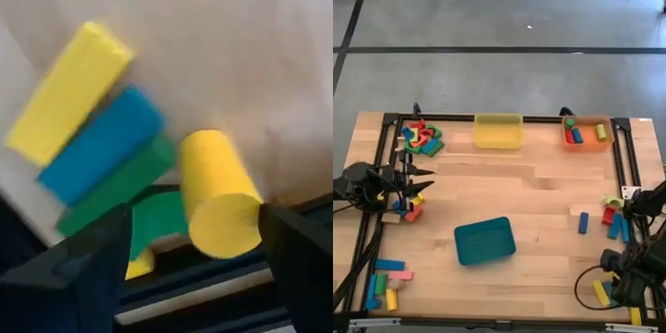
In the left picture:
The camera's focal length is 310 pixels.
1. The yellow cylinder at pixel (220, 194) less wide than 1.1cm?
no
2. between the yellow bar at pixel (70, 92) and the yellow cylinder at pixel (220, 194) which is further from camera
the yellow bar
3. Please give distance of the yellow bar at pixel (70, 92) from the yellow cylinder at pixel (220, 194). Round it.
7cm
